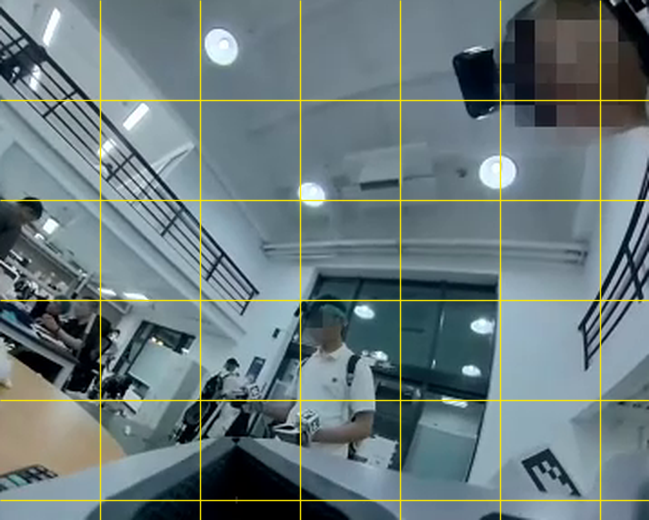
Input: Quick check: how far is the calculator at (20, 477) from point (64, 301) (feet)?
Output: ~10 feet
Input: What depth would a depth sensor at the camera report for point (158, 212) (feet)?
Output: Maybe 13 feet.
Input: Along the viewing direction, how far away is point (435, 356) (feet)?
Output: 15 feet.
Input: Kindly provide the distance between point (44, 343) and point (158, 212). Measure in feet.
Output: Looks like 11 feet.
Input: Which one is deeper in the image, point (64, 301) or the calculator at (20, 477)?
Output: point (64, 301)
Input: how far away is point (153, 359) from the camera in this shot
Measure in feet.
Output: 17 feet, roughly.
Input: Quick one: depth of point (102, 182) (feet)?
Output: Estimated at 9 feet.
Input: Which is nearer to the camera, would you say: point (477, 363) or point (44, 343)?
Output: Point (44, 343) is nearer.
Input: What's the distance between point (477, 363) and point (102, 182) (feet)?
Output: I get 21 feet.
